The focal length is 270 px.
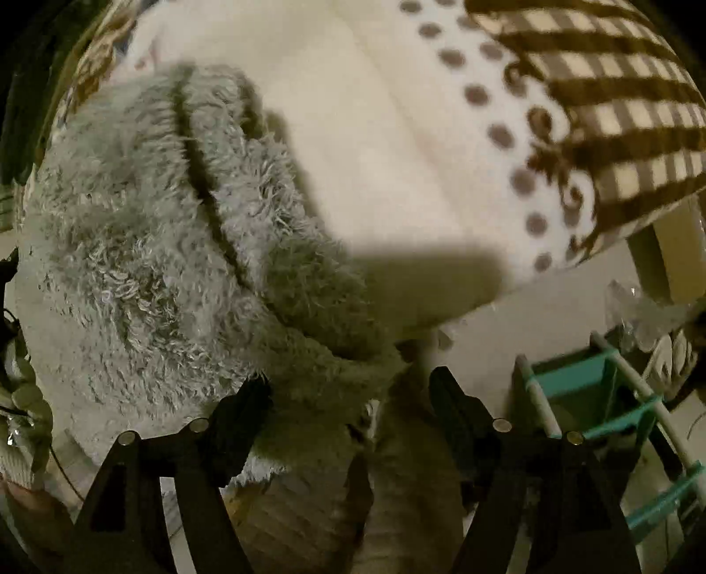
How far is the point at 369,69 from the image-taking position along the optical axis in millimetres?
98

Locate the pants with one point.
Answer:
(146, 247)
